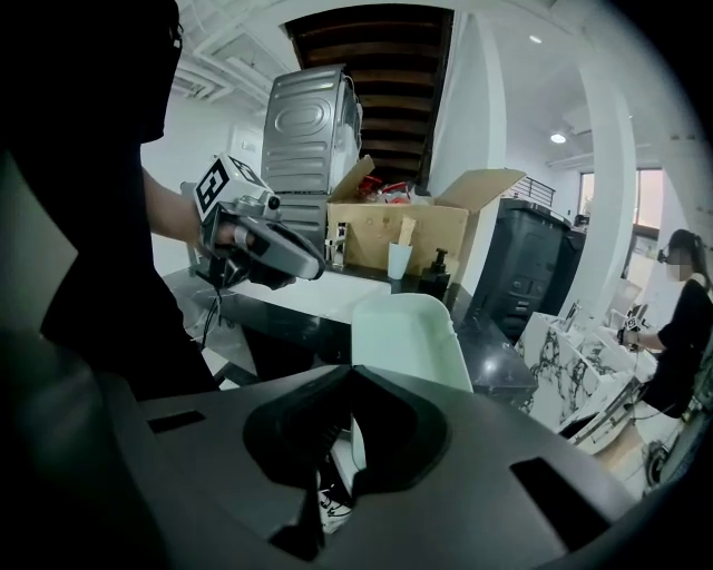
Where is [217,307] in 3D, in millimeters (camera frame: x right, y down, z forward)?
(-300, 54, 303)

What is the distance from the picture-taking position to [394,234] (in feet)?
1.961

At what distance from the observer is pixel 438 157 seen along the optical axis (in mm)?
1562

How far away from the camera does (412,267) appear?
2.113ft

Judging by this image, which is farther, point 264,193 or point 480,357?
point 480,357

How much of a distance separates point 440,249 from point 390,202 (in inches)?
11.35

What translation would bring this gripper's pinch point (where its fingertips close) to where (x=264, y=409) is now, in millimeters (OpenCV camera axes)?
(-26, -8, -59)

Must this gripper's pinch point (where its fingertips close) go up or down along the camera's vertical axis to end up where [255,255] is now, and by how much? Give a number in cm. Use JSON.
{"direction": "up", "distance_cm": 8.4}

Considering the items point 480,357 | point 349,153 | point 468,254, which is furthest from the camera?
point 349,153

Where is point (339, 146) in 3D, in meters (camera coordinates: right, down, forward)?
(-0.100, -0.787, 0.812)

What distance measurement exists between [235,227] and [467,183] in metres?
0.962

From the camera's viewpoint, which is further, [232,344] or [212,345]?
[212,345]

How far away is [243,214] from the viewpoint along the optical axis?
171 millimetres

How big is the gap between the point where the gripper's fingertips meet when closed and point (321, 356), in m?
0.154

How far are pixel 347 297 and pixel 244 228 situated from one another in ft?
1.008

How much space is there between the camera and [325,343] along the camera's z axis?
263 mm

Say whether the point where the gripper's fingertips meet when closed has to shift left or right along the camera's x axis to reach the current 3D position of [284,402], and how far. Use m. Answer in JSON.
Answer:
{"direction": "left", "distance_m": 0.021}

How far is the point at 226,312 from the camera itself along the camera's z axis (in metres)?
0.294

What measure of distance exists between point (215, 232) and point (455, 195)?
3.066 feet

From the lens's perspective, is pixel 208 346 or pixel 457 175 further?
pixel 457 175

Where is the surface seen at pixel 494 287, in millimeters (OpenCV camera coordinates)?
(846, 30, 869)

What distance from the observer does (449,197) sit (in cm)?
75.9

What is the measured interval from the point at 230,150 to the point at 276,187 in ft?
6.148

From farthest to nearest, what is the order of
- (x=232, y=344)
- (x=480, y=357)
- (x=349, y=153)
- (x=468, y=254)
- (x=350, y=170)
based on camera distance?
1. (x=349, y=153)
2. (x=468, y=254)
3. (x=350, y=170)
4. (x=232, y=344)
5. (x=480, y=357)

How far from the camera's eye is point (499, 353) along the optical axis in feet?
0.858

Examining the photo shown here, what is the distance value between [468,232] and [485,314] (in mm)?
541

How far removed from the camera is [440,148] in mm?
1476
